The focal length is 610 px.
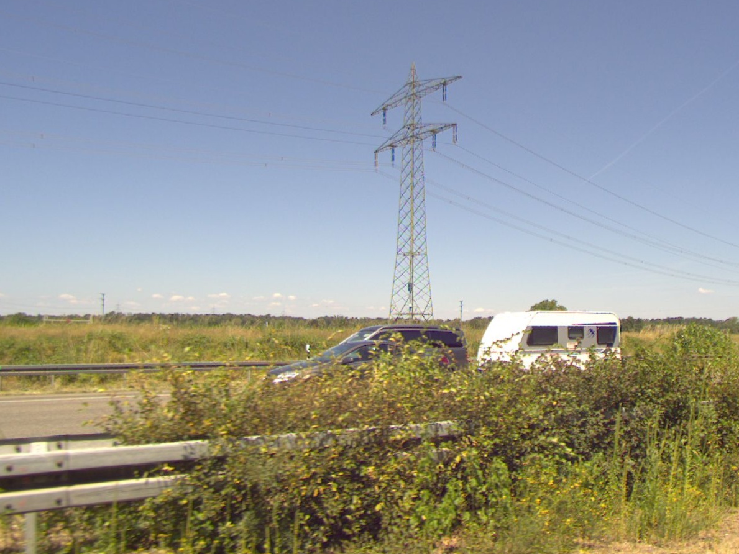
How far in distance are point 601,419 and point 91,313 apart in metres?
25.0

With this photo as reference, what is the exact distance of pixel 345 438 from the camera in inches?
159

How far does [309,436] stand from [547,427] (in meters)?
2.07

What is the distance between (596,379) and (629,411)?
45cm

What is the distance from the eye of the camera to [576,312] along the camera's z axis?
2130 cm

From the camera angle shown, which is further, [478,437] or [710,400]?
[710,400]

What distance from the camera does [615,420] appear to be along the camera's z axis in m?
5.02

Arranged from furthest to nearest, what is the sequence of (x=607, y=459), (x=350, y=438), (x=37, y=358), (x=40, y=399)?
(x=37, y=358), (x=40, y=399), (x=607, y=459), (x=350, y=438)

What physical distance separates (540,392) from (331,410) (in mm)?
1871

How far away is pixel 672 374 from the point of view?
5.49m

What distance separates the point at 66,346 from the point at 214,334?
532 cm

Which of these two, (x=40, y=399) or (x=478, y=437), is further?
(x=40, y=399)

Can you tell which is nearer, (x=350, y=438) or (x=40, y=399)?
(x=350, y=438)

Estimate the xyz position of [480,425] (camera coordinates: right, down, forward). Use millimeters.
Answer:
(784, 993, 4170)

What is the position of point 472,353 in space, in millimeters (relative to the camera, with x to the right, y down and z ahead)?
(882, 616, 5083)

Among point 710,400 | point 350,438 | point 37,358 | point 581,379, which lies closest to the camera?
point 350,438

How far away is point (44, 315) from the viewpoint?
25670 millimetres

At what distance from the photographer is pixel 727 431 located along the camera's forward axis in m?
5.54

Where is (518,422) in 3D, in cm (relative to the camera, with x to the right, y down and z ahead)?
(113, 105, 445)

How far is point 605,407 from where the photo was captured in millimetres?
5025

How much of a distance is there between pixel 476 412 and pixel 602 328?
1900 cm

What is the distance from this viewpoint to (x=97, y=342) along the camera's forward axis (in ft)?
76.5

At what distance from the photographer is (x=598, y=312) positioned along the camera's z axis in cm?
2170
